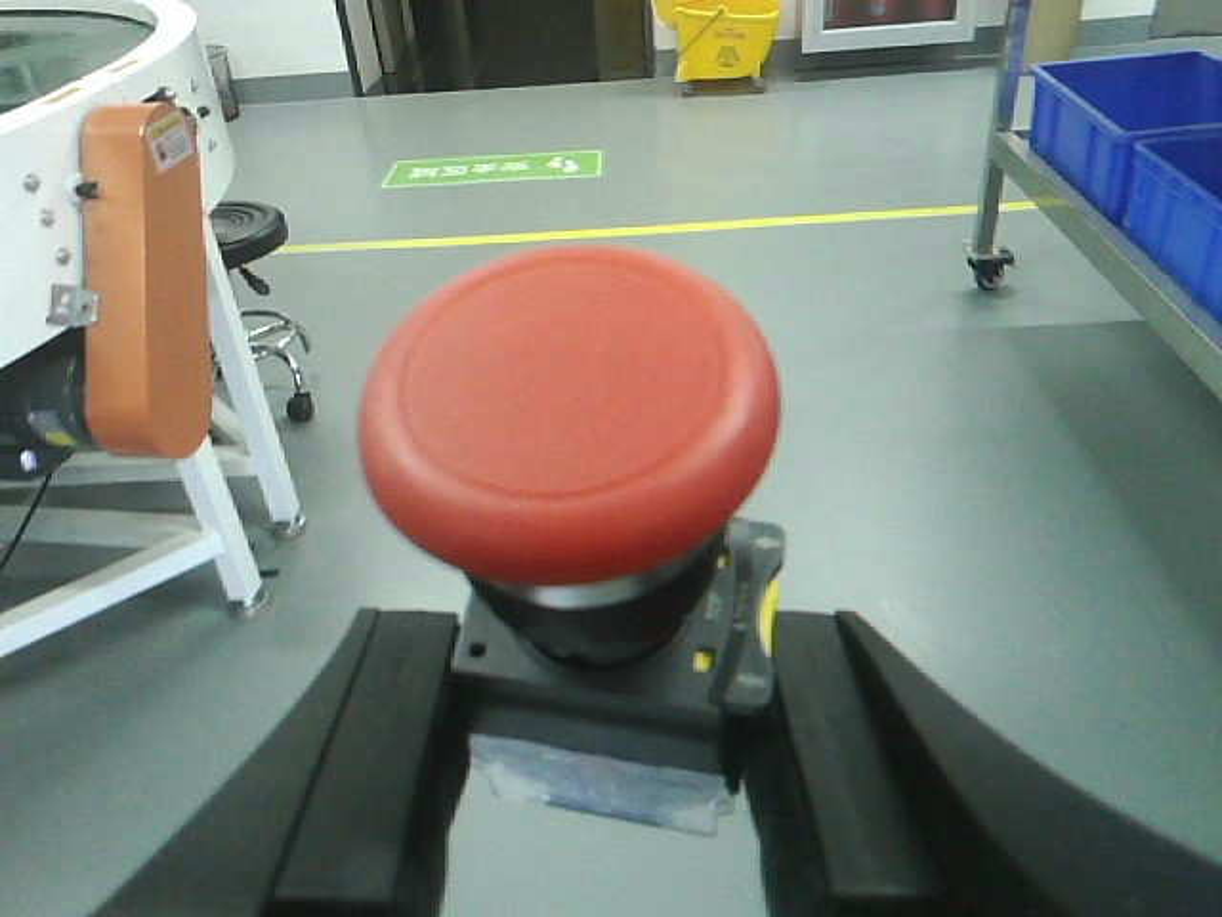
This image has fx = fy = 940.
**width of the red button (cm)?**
3.9

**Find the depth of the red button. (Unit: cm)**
8.9

